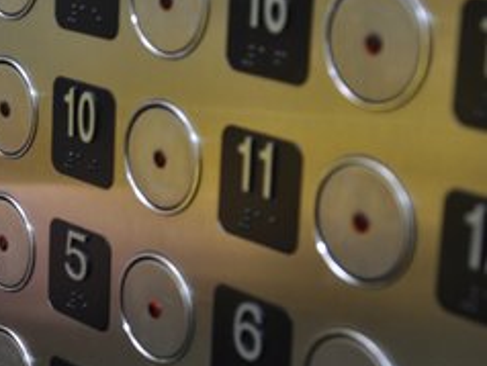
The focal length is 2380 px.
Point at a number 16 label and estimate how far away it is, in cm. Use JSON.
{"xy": [271, 21], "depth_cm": 68.3}
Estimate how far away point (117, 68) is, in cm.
74.3
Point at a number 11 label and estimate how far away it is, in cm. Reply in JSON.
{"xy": [260, 189], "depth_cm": 69.5}
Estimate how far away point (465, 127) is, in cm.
63.7
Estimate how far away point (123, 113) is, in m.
0.744
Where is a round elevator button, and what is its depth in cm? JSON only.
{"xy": [377, 41], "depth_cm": 65.5}
